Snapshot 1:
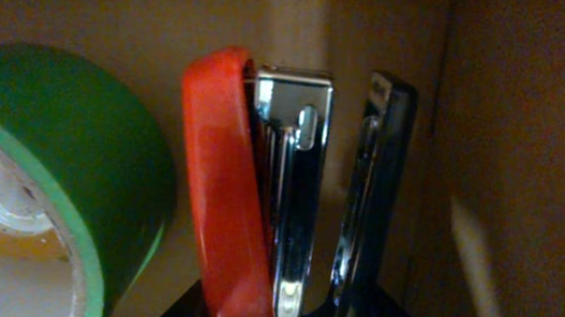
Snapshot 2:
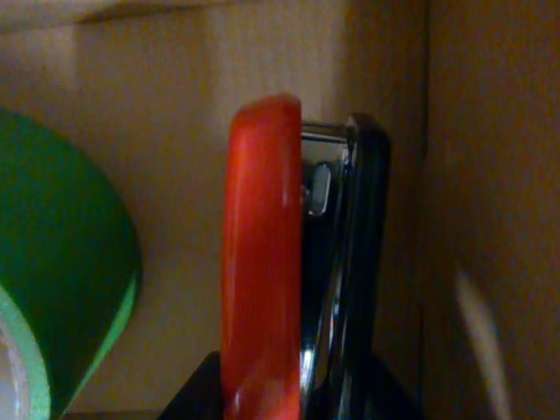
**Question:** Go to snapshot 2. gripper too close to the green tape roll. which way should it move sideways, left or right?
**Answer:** right

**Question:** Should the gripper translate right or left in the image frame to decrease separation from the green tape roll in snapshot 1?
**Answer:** left

